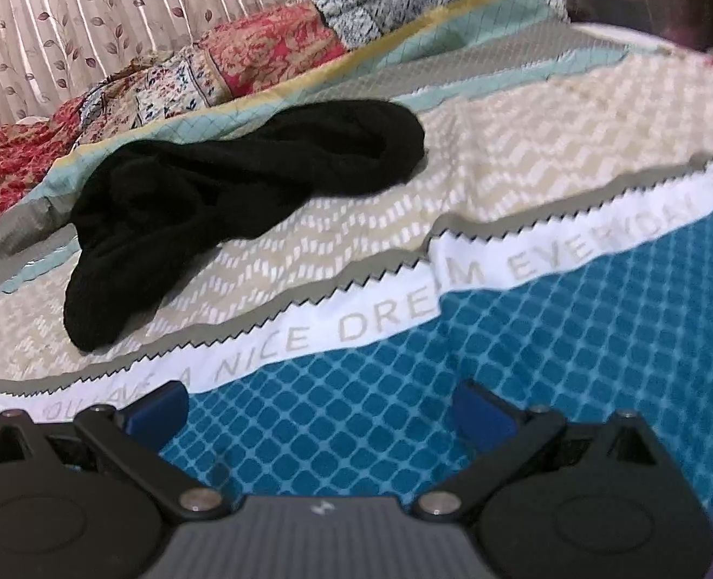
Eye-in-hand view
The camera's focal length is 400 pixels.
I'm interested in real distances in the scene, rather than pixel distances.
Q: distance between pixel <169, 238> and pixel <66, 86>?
Estimated: 1328 millimeters.
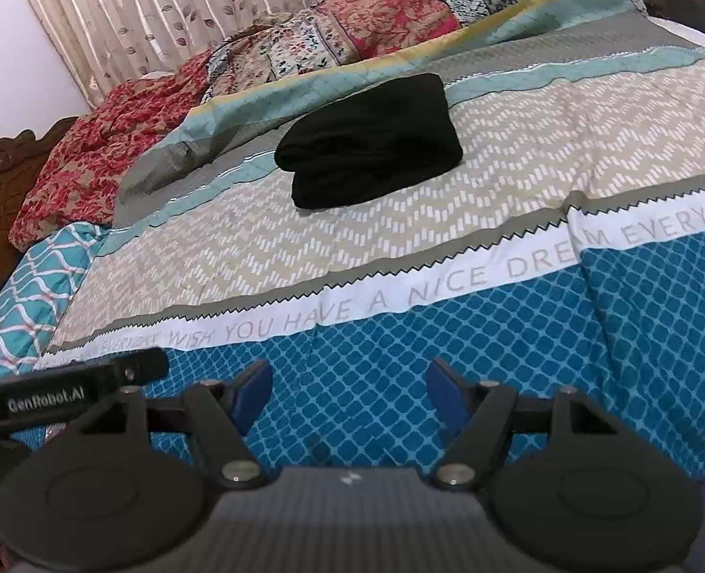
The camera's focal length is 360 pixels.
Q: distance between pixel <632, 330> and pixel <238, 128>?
Estimated: 782 millimeters.
